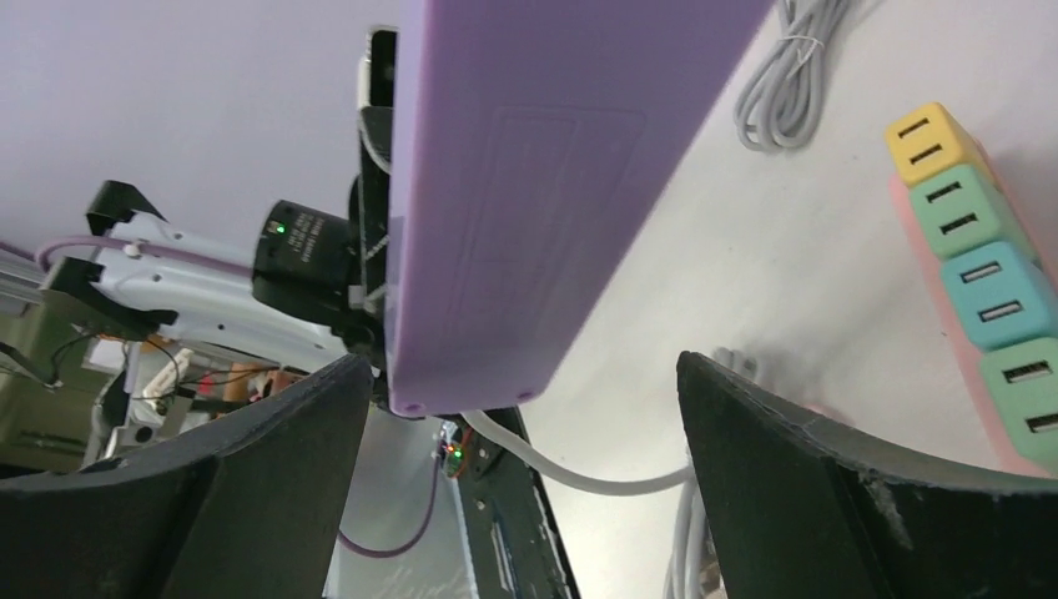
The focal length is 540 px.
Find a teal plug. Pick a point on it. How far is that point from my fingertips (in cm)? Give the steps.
Where the fingertips would meet: at (520, 362), depth ≈ 15.0 cm
Teal plug: at (960, 206), depth ≈ 22.2 cm
Forward = object depth - fingertip depth = 22.2 - 15.0 = 7.2 cm
Right of the fingertips ≈ 18.1 cm
Down from the fingertips ≈ -5.6 cm
Straight-line distance = sqrt(forward^2 + right^2 + down^2) = sqrt(7.2^2 + 18.1^2 + (-5.6)^2) = 20.3 cm
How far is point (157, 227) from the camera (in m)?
0.383
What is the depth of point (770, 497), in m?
0.092
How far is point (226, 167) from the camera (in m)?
0.738
